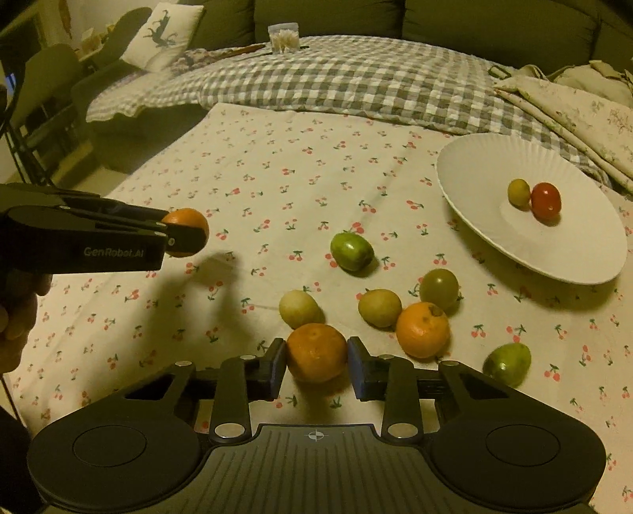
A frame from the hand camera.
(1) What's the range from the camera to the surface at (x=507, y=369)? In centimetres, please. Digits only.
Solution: 14.1
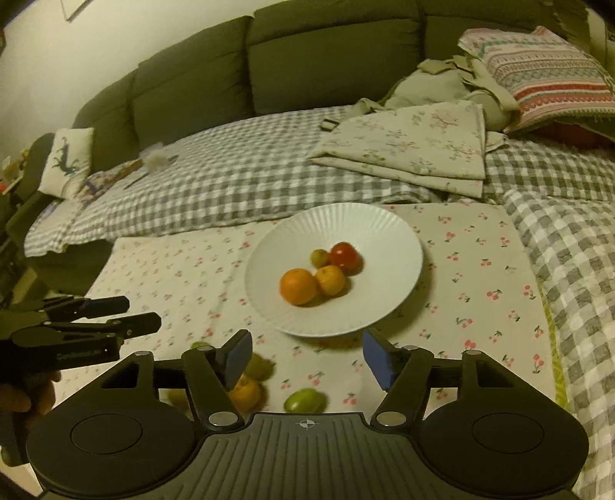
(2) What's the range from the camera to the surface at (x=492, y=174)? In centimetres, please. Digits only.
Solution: 36.6
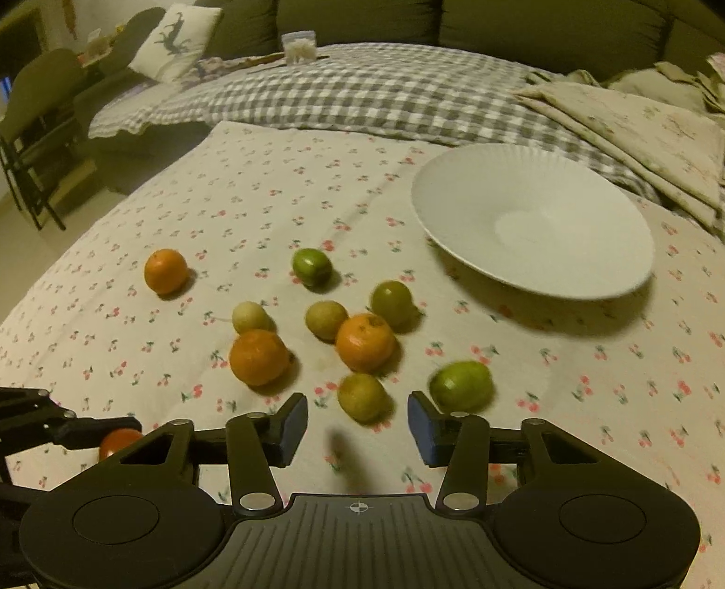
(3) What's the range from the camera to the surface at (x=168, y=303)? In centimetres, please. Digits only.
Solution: 26.8
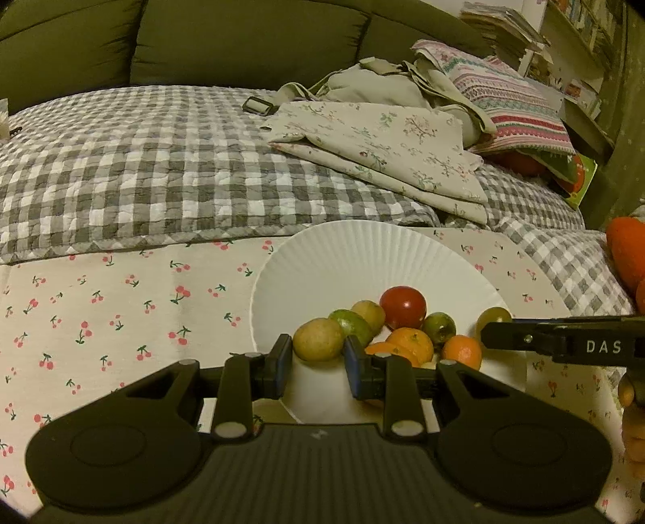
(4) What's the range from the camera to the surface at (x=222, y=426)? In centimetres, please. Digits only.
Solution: 6.1
